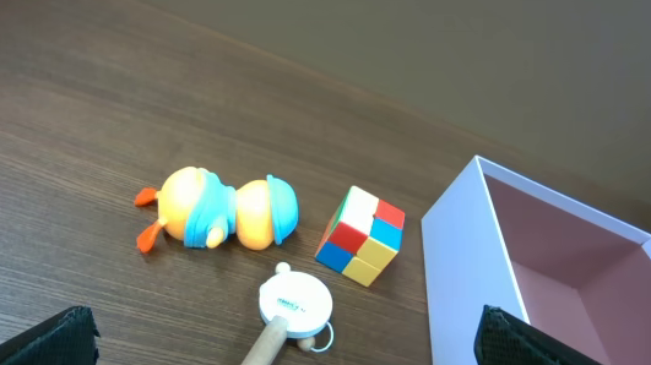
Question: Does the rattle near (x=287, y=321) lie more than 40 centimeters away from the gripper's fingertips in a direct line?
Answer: nope

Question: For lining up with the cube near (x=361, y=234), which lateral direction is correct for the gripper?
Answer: right

